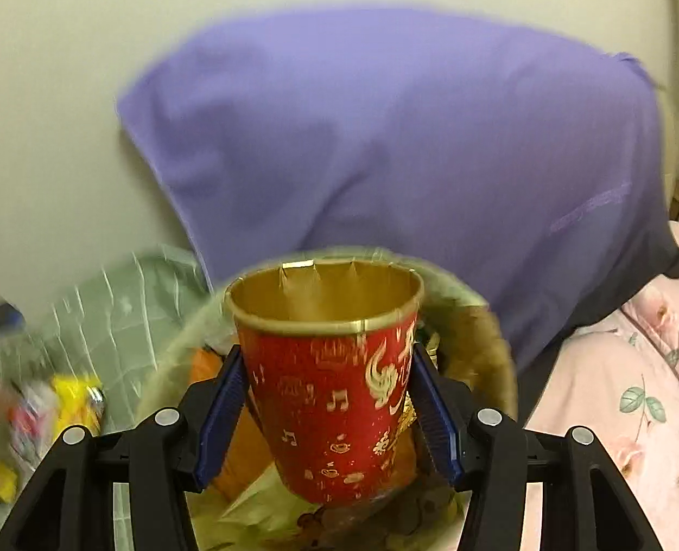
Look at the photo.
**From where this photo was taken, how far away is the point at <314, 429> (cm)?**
9.7

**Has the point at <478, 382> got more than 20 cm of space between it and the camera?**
no

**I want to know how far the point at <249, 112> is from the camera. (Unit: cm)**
24.7

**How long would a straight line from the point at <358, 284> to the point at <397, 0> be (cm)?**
38.7

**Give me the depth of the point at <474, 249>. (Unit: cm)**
35.2

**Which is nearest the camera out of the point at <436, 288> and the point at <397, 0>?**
point at <436, 288>

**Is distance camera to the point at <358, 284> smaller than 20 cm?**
yes

